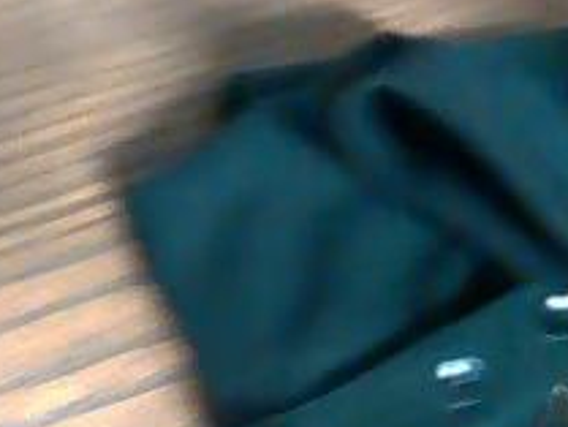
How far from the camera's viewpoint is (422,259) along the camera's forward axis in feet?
0.986

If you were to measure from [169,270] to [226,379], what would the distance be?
0.036 metres

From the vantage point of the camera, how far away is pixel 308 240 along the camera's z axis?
0.280m

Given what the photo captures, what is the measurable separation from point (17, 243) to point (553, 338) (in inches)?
7.01

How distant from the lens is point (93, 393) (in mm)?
250

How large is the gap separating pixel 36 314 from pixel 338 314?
0.091 meters

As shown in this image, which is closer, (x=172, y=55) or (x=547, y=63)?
(x=172, y=55)

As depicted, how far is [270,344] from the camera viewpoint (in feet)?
0.874

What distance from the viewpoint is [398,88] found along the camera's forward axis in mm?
308

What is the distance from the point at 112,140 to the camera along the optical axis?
0.271 m

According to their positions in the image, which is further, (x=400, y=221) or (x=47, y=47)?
(x=400, y=221)

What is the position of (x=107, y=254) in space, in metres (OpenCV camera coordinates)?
(-0.053, 0.012, 0.262)

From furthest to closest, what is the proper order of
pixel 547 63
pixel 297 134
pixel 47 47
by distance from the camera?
pixel 547 63, pixel 297 134, pixel 47 47

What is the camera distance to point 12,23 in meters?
0.263

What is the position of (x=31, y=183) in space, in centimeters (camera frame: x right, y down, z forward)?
(-7.5, -0.9, 25.5)

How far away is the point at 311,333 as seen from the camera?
272 mm

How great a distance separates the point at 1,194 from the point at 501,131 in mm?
179

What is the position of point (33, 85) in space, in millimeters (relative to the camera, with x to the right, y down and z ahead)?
(-77, -39, 262)

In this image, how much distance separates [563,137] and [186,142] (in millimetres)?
154

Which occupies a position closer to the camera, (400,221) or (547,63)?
(400,221)

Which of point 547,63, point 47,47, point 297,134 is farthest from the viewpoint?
point 547,63

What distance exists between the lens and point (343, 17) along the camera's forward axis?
13.00 inches

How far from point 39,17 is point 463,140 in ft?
0.490
